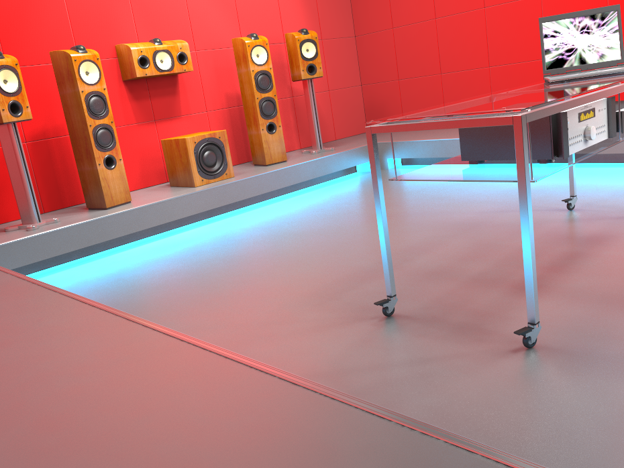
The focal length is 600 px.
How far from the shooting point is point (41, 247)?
3389 millimetres

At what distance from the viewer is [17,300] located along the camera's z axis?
7.00 feet

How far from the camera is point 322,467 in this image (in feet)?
3.11

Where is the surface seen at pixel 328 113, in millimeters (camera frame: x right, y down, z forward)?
(166, -1218, 6000)

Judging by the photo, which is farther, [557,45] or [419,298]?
[557,45]

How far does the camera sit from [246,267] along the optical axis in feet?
9.84

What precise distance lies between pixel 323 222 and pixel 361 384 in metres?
2.08

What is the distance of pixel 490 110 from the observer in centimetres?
167

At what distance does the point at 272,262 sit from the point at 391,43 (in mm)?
3664

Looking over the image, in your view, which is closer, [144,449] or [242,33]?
[144,449]

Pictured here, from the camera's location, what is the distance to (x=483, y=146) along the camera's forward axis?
2.03 meters

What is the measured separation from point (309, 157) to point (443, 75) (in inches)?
63.3

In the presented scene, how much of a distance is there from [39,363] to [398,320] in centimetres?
114

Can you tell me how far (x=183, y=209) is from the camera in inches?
158

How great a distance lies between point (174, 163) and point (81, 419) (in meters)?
3.35

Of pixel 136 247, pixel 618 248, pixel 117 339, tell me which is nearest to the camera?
pixel 117 339

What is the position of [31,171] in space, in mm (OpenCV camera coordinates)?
(-1929, -427, 4069)

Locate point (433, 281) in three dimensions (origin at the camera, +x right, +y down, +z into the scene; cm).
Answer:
(49, 19, 240)

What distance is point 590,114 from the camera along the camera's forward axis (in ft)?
6.52

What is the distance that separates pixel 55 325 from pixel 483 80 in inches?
177

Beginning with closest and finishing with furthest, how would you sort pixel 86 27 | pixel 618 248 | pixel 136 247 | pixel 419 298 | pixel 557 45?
pixel 419 298, pixel 618 248, pixel 557 45, pixel 136 247, pixel 86 27

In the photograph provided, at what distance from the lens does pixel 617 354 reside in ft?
5.39

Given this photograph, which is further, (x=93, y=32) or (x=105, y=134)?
(x=93, y=32)
